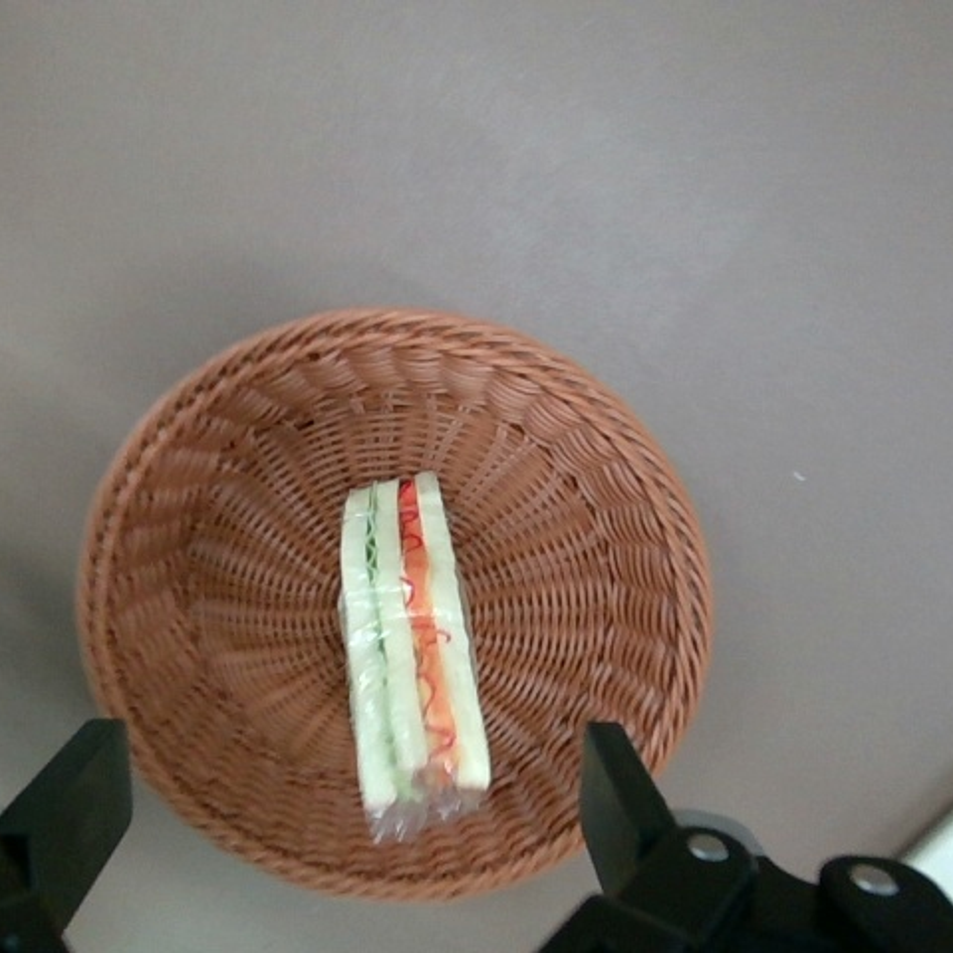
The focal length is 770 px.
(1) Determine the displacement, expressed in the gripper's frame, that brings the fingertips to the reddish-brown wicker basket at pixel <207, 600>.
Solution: Measured from the fingertips in the tool frame, the reddish-brown wicker basket at pixel <207, 600> lies 9.7 cm left, 4.7 cm down and 23.6 cm forward.
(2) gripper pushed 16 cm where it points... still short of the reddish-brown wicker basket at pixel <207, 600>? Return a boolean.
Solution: True
